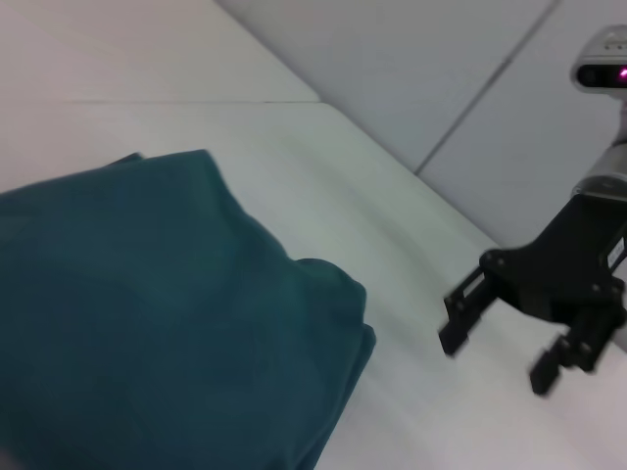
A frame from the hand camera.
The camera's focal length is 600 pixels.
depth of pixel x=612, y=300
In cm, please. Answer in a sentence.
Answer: Measured from the camera, pixel x=612, y=300 is 32.9 cm away.
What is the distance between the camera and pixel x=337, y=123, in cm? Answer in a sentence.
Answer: The camera sees pixel x=337, y=123 at a depth of 87.5 cm.
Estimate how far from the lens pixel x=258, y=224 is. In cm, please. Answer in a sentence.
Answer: The camera is separated from pixel x=258, y=224 by 48.9 cm.
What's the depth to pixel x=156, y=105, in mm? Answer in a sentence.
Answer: Along the camera's viewing axis, pixel x=156, y=105 is 591 mm out.
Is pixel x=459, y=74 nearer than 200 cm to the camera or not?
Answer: yes
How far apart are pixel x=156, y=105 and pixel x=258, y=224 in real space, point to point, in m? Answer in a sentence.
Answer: The straight-line distance between pixel x=156, y=105 and pixel x=258, y=224 is 0.191 m.
